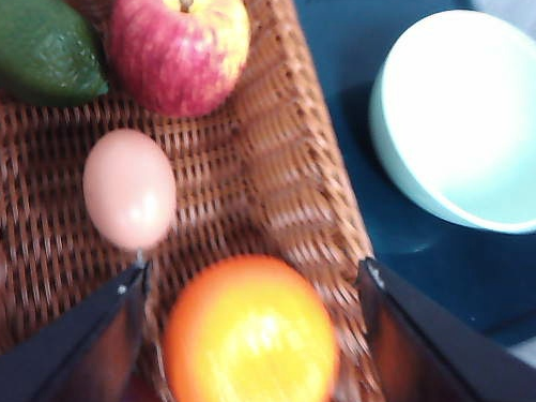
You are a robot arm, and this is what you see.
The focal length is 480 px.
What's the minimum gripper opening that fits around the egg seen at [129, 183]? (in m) 0.04
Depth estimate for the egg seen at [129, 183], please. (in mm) 227
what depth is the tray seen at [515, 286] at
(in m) 0.33
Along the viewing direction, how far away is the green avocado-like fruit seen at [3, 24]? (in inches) 9
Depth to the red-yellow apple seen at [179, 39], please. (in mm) 222
